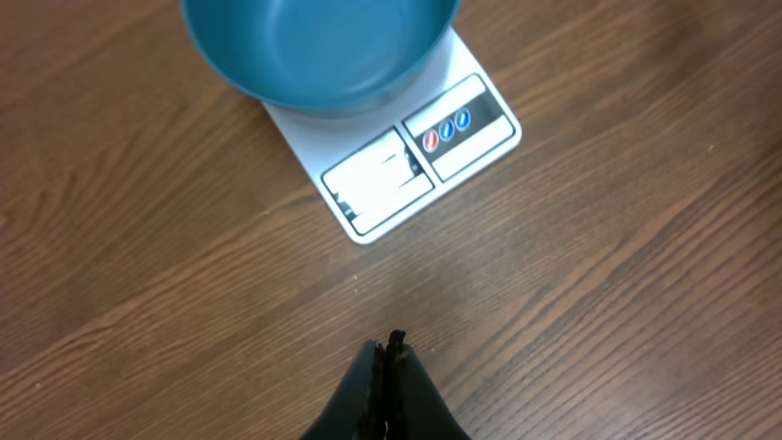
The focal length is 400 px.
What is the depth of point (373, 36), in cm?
28.8
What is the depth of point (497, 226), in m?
0.303
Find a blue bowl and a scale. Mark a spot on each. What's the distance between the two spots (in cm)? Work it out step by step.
Blue bowl: at (313, 54), depth ≈ 28.9 cm
Scale: at (386, 158), depth ≈ 29.4 cm
Difference across the image ≈ 9.2 cm
Depth difference = 29.4 - 28.9 = 0.5 cm
Distance = √(difference across the image² + depth difference²) = √(9.2² + 0.5²) = 9.2 cm
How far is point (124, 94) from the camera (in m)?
0.339
